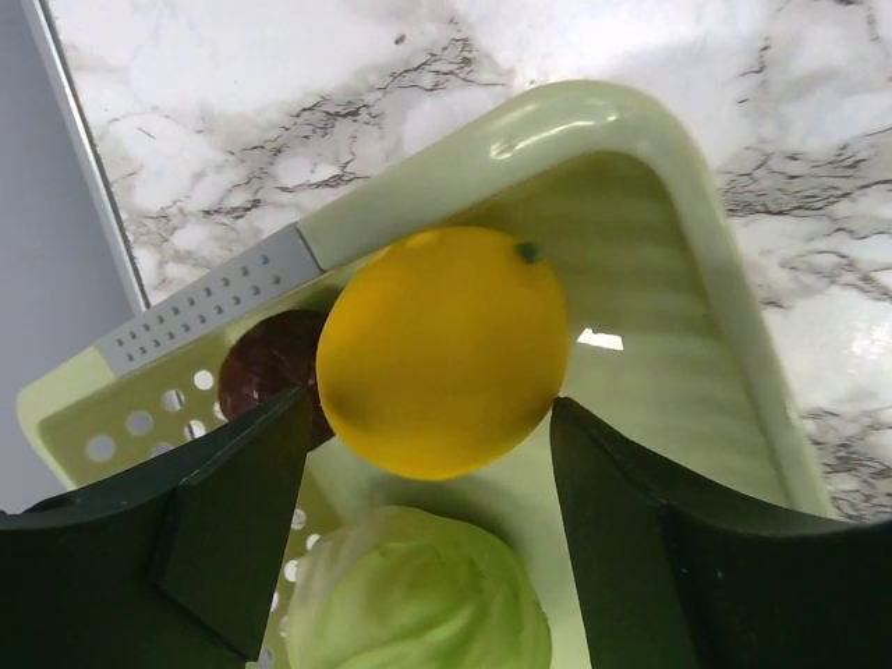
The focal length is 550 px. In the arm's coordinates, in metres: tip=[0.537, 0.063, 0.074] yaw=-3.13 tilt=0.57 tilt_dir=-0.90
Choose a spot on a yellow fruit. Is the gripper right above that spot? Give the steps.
Yellow fruit: pixel (443, 344)
Where the gripper would land: (426, 409)
Error right in the picture ≈ 0.008 m
Error up in the picture ≈ 0.023 m
Picture right, in the arm's axes = (cos(yaw), sin(yaw)) = (cos(-3.13), sin(-3.13)) = (-1.000, -0.012)
Picture up, in the arm's axes = (-sin(yaw), cos(yaw)) = (0.012, -1.000)
Move = error right * picture right + error up * picture up = 0.008 * (-1.000, -0.012) + 0.023 * (0.012, -1.000) = (-0.008, -0.023) m
New position = tip + move = (0.537, 0.063) + (-0.008, -0.023) = (0.529, 0.040) m
Length of the move = sqrt((-0.008)^2 + (-0.023)^2) = 0.024 m
Lined up (within 0.02 m)? 0.024 >= 0.02, so no
